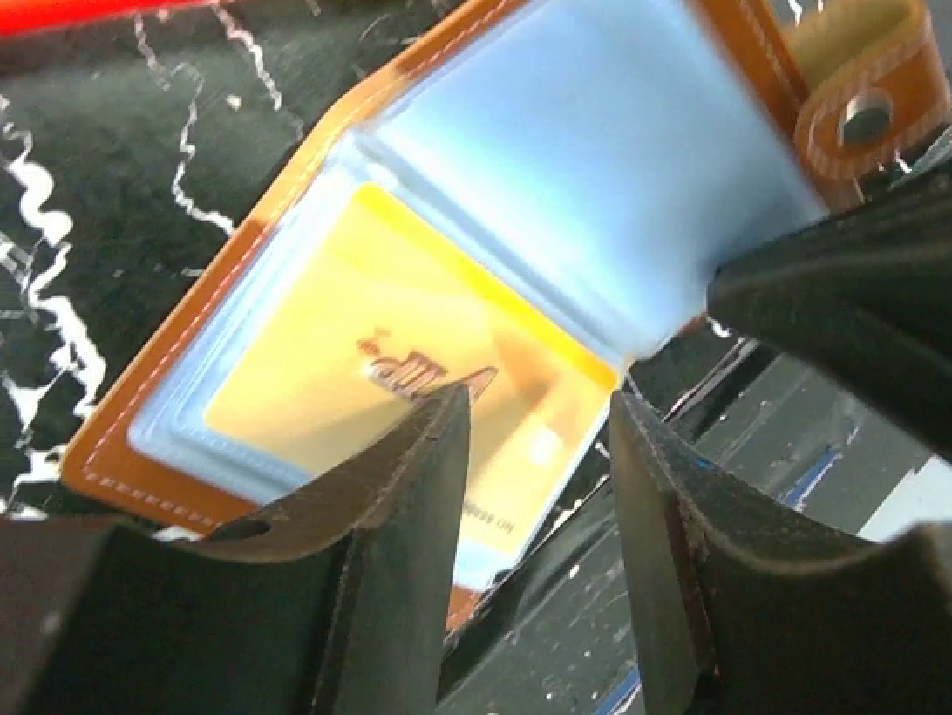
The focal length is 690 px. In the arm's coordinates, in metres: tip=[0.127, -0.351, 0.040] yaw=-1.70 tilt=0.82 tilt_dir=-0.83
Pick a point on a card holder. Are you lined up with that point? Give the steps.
Card holder: pixel (516, 204)
Where the gripper would land if lowered straight down: (512, 392)
Offset right in the image ≈ -0.004 m
Offset up in the image ≈ 0.044 m
Image right, in the arm's axes = (cos(yaw), sin(yaw)) = (cos(-1.70), sin(-1.70)) = (-0.129, -0.992)
Image up, in the arm's axes = (-sin(yaw), cos(yaw)) = (0.992, -0.129)
Move = offset right × image right + offset up × image up = -0.004 × (-0.129, -0.992) + 0.044 × (0.992, -0.129) = (0.044, -0.002) m
Target = tip + move = (0.127, -0.351) + (0.044, -0.002) = (0.171, -0.353) m
Length of the move = √(0.044² + (-0.002)²) = 0.044 m
Lined up (within 0.02 m)? 0.044 ≥ 0.02, so no
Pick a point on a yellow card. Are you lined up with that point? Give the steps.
Yellow card: pixel (389, 318)
Where the gripper would land if lowered straight down: (512, 392)
Offset right in the image ≈ -0.029 m
Offset up in the image ≈ 0.022 m
Image right, in the arm's axes = (cos(yaw), sin(yaw)) = (cos(-1.70), sin(-1.70)) = (-0.129, -0.992)
Image up, in the arm's axes = (-sin(yaw), cos(yaw)) = (0.992, -0.129)
Move = offset right × image right + offset up × image up = -0.029 × (-0.129, -0.992) + 0.022 × (0.992, -0.129) = (0.026, 0.026) m
Target = tip + move = (0.127, -0.351) + (0.026, 0.026) = (0.153, -0.325) m
Length of the move = √(0.026² + 0.026²) = 0.037 m
Lined up (within 0.02 m)? 0.037 ≥ 0.02, so no
